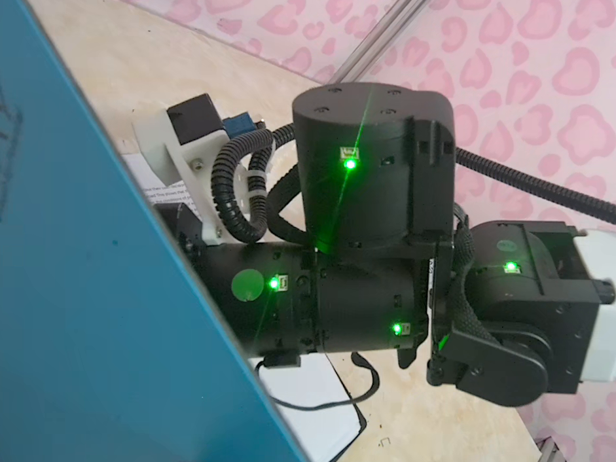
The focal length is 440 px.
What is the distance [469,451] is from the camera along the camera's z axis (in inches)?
19.80

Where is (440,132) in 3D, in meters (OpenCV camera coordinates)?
(0.051, -0.035, 0.163)

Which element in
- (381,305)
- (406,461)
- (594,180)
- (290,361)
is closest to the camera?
(381,305)

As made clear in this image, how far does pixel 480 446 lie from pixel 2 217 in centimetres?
54.3

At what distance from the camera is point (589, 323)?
167 millimetres

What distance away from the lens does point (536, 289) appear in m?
0.176

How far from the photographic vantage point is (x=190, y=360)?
0.107 metres

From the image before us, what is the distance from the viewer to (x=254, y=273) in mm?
214

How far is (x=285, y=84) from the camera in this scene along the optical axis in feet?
2.422

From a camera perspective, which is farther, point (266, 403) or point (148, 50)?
point (148, 50)

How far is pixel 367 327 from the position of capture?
20.9cm

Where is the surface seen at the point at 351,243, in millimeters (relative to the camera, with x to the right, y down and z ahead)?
(20, 5, 188)

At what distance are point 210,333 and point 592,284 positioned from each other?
0.163m

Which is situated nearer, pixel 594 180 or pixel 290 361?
pixel 290 361

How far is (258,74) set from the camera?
0.695m

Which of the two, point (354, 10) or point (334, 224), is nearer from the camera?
point (334, 224)

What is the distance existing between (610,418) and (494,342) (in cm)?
62.1

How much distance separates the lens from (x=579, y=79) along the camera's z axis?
625 mm

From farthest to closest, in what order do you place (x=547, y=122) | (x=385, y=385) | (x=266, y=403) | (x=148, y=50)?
(x=547, y=122) > (x=148, y=50) > (x=385, y=385) > (x=266, y=403)

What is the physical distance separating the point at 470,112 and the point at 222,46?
414mm

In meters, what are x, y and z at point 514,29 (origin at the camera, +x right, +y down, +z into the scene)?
(0.348, -0.319, 0.692)

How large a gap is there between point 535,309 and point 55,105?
0.565ft

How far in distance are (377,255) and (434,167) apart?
4.6 centimetres
